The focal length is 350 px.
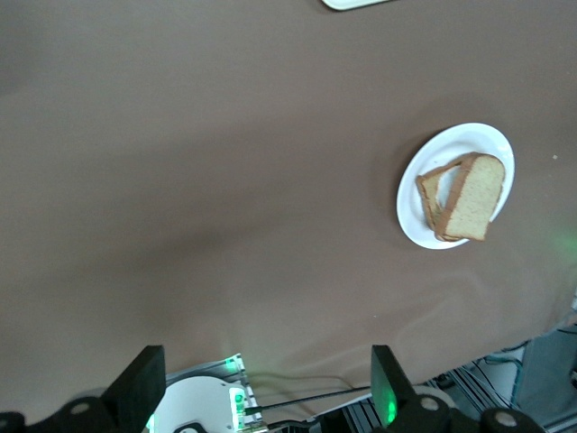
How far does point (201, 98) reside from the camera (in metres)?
0.449

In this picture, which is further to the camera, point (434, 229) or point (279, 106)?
point (434, 229)

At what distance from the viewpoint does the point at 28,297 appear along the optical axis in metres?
0.495

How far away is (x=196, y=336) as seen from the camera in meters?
0.601

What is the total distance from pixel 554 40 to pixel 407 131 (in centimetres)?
27.5

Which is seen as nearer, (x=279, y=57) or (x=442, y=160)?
(x=279, y=57)

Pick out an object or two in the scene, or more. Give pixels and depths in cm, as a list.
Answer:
- plate (491,143): 56.8 cm

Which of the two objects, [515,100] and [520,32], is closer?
[520,32]

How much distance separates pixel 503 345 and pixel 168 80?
3.090 feet

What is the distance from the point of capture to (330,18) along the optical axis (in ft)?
1.477

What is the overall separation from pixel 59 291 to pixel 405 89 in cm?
58.9

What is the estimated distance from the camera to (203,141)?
1.547 feet

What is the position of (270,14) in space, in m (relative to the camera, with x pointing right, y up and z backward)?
(-0.026, 0.255, -0.431)

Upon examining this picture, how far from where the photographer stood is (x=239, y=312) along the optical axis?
0.603 meters

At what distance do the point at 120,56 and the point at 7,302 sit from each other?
0.378 meters

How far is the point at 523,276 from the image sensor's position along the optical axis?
77.2 cm

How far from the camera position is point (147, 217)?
1.621ft

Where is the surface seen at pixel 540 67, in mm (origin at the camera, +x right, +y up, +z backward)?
(406, 249, -564)
